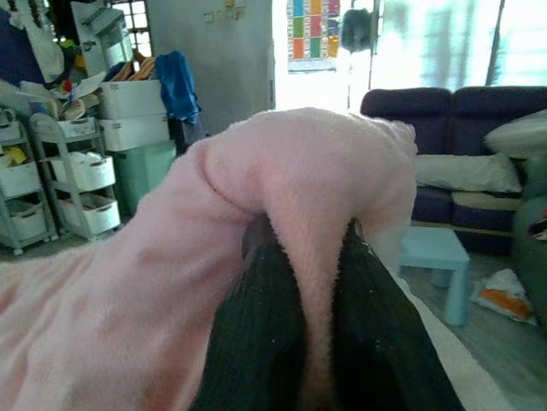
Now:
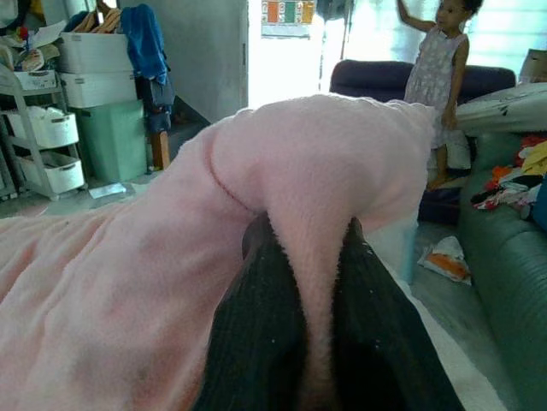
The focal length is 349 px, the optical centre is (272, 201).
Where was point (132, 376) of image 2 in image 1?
moved
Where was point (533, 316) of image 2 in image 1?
out of view
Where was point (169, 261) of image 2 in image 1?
moved
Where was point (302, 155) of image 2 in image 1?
moved
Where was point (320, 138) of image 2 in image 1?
moved
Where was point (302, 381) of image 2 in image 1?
on the gripper
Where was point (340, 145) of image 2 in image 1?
moved
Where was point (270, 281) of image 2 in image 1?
on the gripper
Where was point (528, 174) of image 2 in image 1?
out of view
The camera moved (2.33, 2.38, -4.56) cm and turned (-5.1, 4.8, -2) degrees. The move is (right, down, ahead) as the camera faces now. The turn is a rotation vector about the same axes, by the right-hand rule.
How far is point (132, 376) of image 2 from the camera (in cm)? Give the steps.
In image 1: it moved, so can't triangulate
Estimated depth ≈ 8.1 cm
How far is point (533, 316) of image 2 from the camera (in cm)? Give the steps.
In image 1: out of view, so can't triangulate
Estimated depth ≈ 90.9 cm
